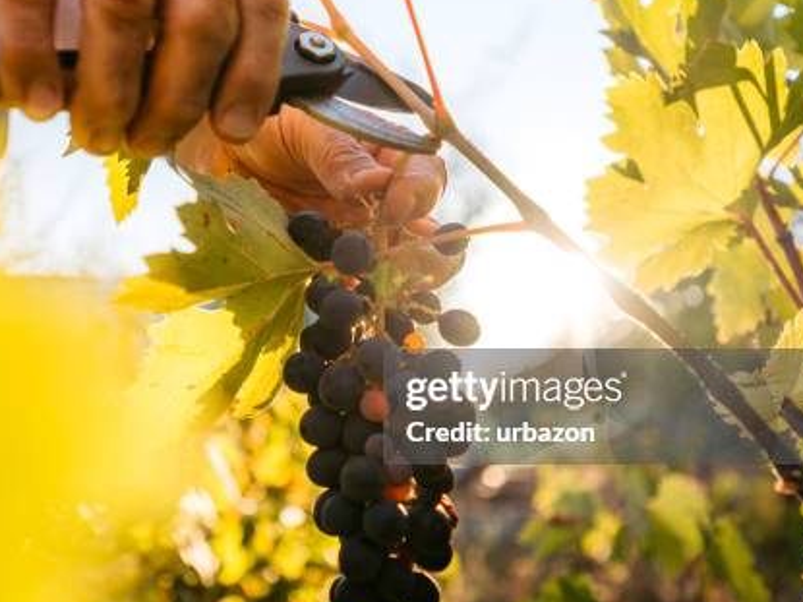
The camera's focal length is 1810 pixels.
distance from the pruning shears at (298,84) to the green leaf at (237,312)	88 mm.
the green leaf at (237,312)_width	90 mm.
the bunch of grapes at (362,417) → the grape leaf at (676,173) length	155 mm.
depth at the green leaf at (237,312)	672 mm.
